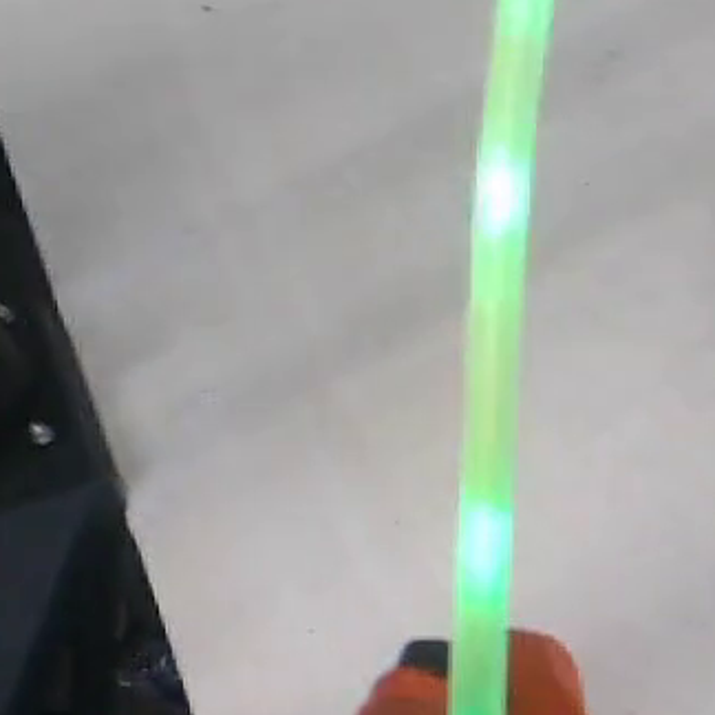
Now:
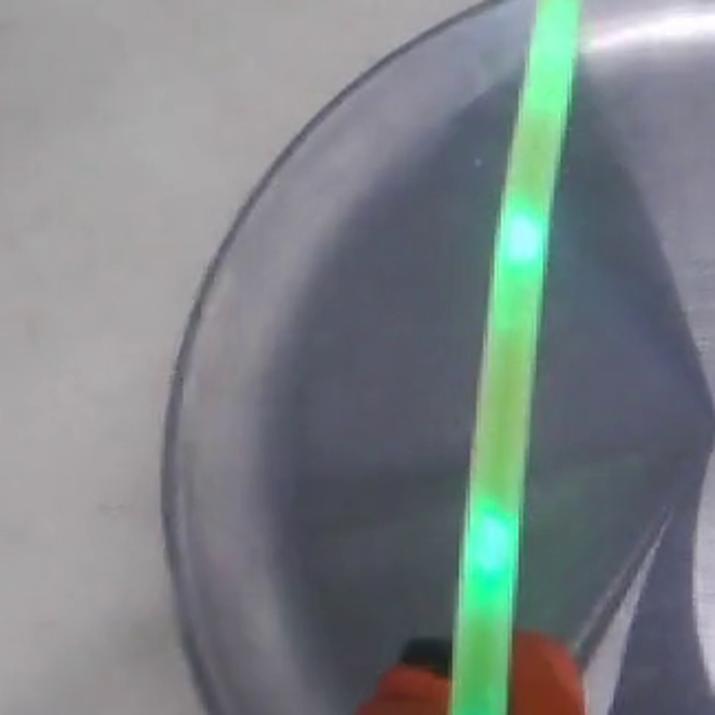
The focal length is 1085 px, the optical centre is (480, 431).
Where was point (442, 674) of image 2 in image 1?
on the gripper
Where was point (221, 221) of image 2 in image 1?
out of view
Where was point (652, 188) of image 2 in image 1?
out of view
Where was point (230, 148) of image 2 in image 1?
out of view
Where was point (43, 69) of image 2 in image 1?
[666, 76]
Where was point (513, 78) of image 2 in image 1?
out of view
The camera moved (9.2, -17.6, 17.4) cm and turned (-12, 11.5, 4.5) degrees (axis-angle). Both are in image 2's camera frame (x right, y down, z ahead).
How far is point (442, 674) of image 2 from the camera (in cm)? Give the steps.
In image 1: it moves with the camera, so can't triangulate
Depth by eye ≈ 10.4 cm
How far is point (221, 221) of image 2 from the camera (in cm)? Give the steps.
In image 1: out of view, so can't triangulate
Depth by eye ≈ 28.4 cm
